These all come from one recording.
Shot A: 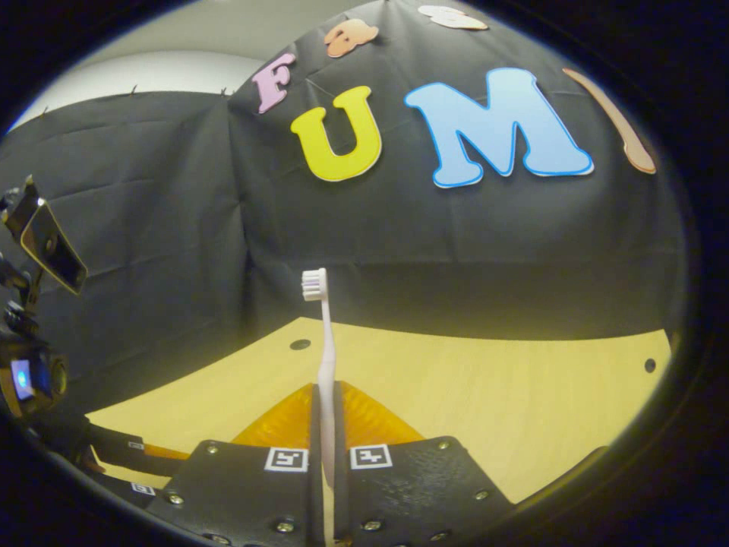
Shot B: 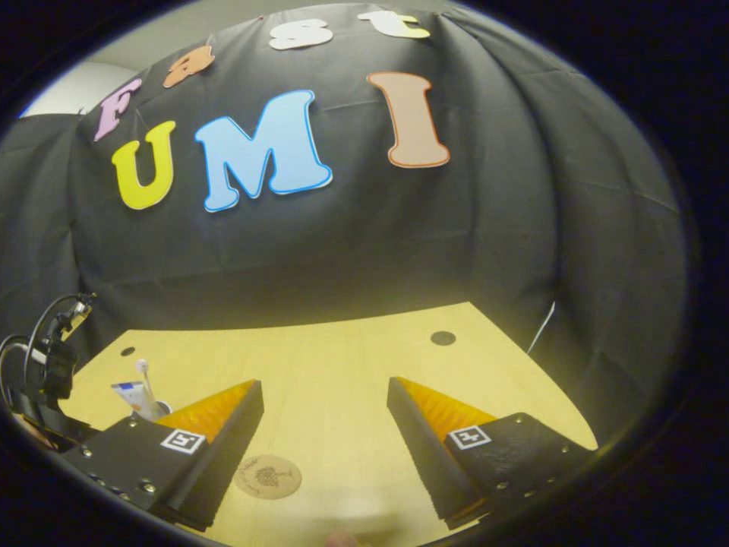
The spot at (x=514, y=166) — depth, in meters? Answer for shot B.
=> 0.497 m
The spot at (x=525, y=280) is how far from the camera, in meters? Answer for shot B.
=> 0.584 m
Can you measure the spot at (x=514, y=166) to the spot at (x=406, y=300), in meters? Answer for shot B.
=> 0.513 m
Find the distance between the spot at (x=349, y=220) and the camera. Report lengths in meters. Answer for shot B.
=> 0.552 m
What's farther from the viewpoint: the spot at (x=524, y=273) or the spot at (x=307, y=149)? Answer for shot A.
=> The spot at (x=307, y=149)
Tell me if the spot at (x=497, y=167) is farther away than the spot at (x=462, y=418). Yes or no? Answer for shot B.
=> Yes
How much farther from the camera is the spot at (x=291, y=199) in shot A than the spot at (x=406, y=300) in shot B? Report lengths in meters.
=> 0.121 m
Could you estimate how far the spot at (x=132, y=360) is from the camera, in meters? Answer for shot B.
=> 0.362 m
